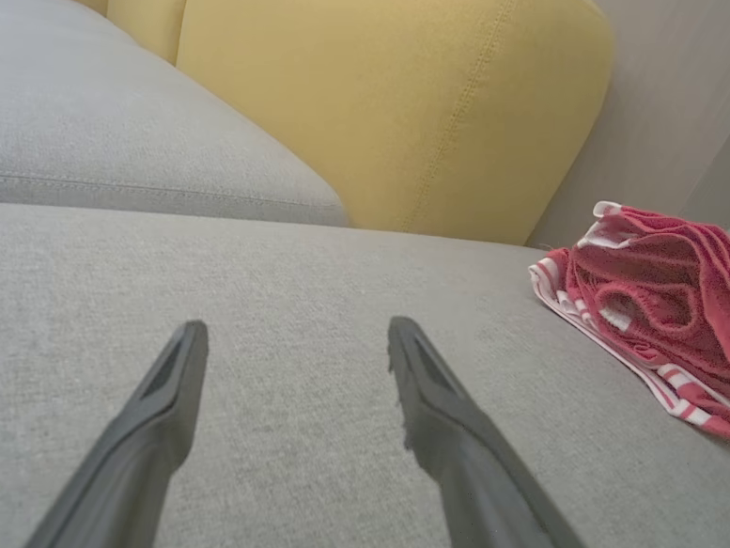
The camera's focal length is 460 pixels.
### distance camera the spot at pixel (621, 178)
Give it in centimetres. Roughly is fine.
That's 74 cm.

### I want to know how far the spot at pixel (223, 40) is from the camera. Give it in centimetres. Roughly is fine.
About 107 cm.

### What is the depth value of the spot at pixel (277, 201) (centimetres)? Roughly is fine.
Looks like 55 cm.

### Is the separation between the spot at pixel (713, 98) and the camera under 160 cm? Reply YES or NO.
YES.

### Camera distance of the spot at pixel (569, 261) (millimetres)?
It's 375 mm away.

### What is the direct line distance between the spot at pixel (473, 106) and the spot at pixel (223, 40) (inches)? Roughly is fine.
~30 in

